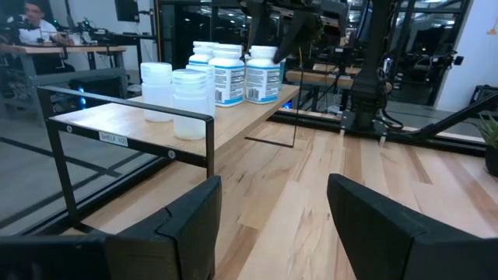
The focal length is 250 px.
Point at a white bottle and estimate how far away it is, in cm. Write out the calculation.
Pixel: (227, 62)
Edge pixels: (226, 44), (226, 106)
Apparent size = 106 − 44 = 62 px
True size ≈ 8.2 cm
Depth = focal length × true size / apparent size = 250 × 8.2 / 62 = 33.1 cm
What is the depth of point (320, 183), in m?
0.47
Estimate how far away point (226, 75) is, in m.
0.34
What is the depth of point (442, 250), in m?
0.05
